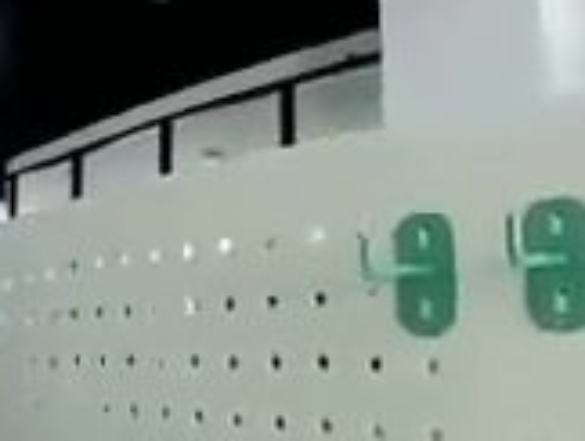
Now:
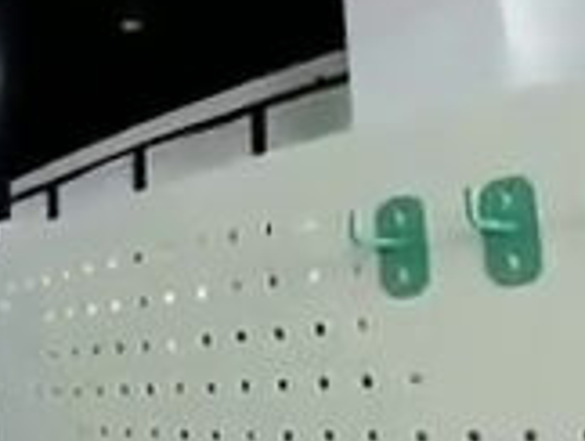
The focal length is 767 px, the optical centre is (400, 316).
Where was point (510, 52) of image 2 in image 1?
[547, 40]
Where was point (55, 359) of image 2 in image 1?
[36, 368]
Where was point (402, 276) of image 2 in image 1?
[424, 311]
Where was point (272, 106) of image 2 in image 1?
[301, 83]
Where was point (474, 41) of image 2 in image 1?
[512, 27]
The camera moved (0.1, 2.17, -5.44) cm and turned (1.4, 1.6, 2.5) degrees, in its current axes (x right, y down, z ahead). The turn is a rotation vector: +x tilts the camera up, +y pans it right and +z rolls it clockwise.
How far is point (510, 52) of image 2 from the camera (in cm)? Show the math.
Match in image 1: (547, 40)
Lens distortion: too large to triangulate
Depth by eye ≈ 276.2 cm
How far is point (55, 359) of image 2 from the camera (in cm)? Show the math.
Match in image 1: (36, 368)
Lens distortion: too large to triangulate
Depth by eye ≈ 47.9 cm
